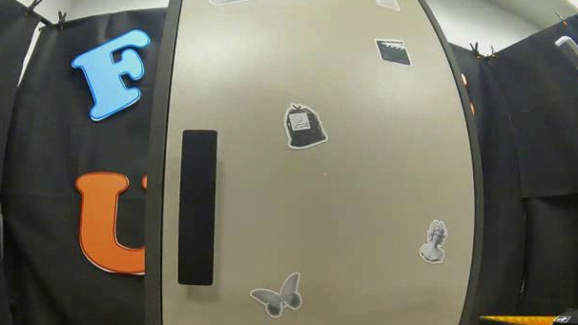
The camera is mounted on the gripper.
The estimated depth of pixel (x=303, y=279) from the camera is 25.9 cm.
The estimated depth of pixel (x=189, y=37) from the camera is 30.3 cm.
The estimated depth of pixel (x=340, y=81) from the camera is 31.3 cm.
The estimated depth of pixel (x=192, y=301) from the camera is 23.6 cm.
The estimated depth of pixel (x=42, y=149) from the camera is 68.0 cm.
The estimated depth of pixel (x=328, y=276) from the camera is 26.3 cm.
